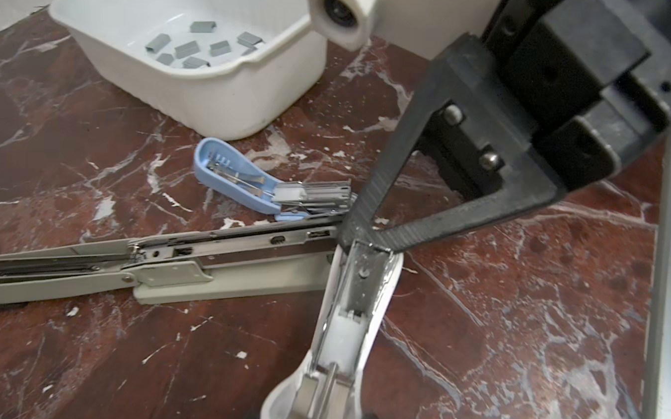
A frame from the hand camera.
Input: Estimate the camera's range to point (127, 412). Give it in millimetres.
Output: 159 millimetres
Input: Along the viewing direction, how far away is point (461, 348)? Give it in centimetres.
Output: 17.5 centimetres
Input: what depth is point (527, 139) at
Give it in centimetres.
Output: 12.6 centimetres
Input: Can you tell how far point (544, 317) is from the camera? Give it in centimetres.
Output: 18.5 centimetres
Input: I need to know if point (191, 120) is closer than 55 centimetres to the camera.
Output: yep
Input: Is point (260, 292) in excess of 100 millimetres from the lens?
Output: yep
